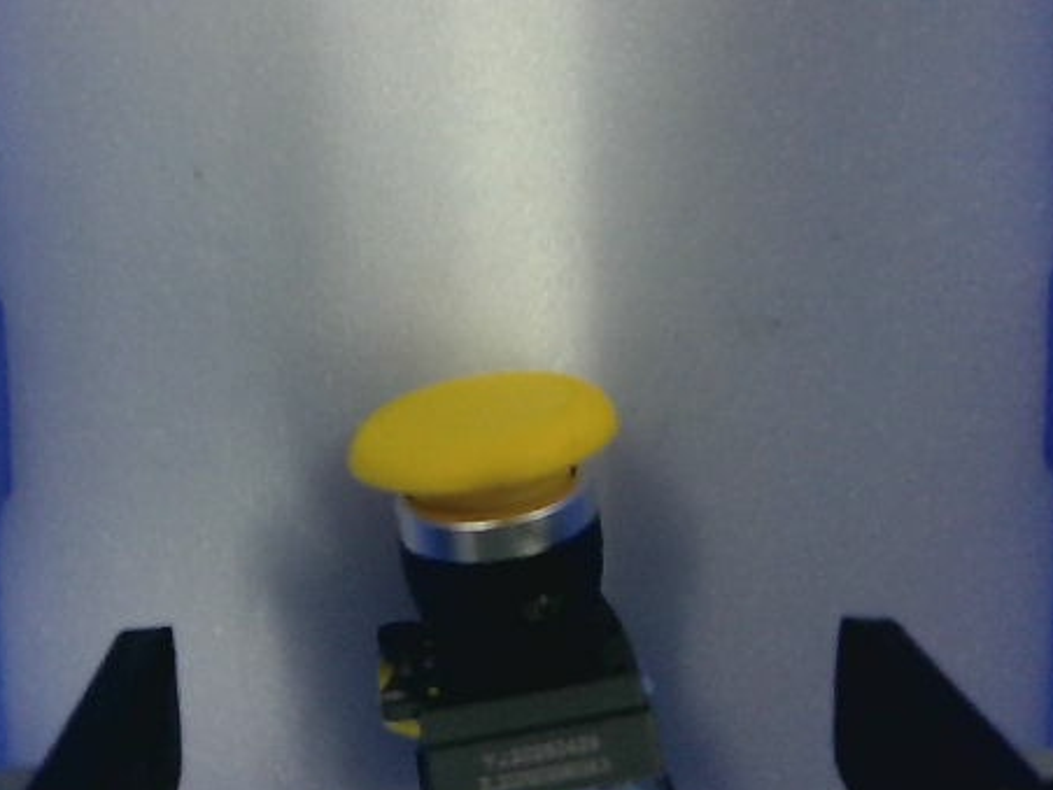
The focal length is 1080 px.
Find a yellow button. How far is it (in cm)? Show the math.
Location: (467, 443)
Edge pixels: (353, 469), (616, 416)
Size in pixels = sqrt((616 - 353)^2 + (469 - 416)^2) = 268 px
Real size ≈ 4.2 cm
Depth = focal length * real size / size in pixels = 1080 * 4.2 / 268 = 16.9 cm
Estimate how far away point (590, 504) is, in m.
0.156
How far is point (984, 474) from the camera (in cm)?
18.3
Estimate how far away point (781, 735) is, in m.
0.186
